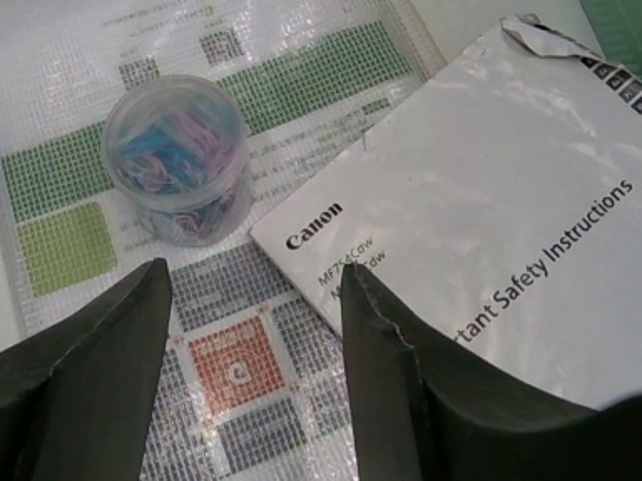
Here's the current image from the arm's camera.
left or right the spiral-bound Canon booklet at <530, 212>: Right.
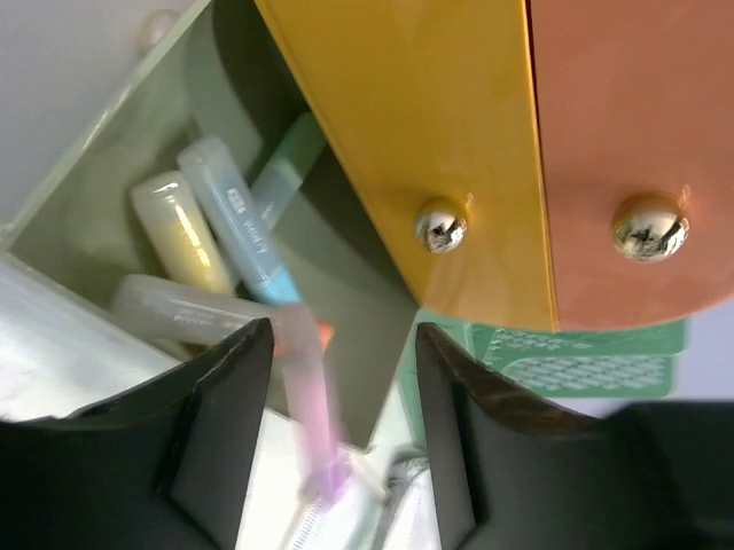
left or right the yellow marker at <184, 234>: Left.
